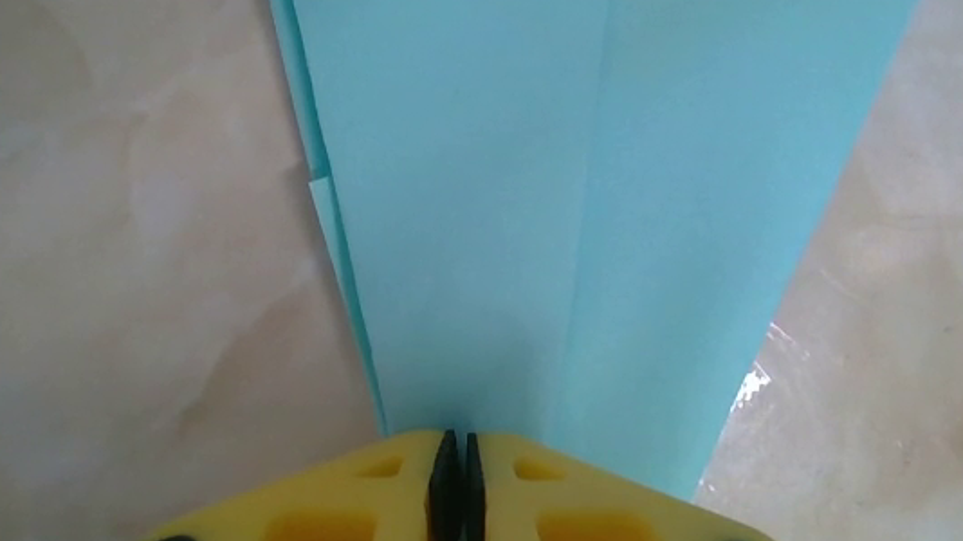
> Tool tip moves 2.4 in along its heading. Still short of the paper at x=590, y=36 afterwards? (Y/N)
N.
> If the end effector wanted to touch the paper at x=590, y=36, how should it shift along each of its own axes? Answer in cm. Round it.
Right 2 cm; up 5 cm; forward 3 cm.
